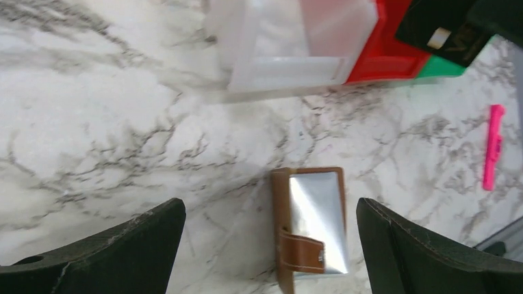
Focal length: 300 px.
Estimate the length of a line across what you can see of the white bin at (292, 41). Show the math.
True size ≈ 12.6 cm
Edge pixels: (218, 45), (364, 45)
Size in the image = 364 - 218 = 146 px
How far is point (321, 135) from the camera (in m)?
0.308
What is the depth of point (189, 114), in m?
0.231
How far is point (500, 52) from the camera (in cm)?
58.2
